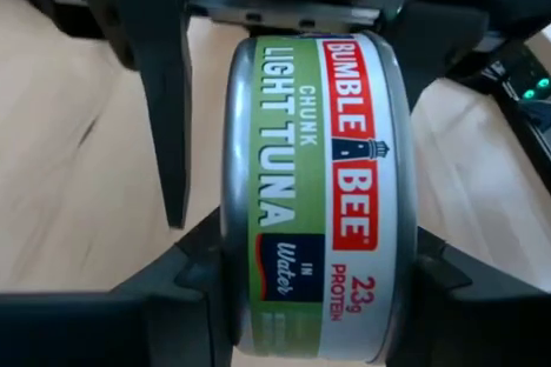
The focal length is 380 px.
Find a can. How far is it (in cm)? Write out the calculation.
Location: (319, 225)
Edges: (223, 197), (415, 197)
Apparent size = 415 − 223 = 192 px
Real size ≈ 3.7 cm
Depth = focal length × real size / apparent size = 380 × 3.7 / 192 = 7.3 cm
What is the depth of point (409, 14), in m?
0.124
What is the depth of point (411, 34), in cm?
12.8
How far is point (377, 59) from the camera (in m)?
0.083
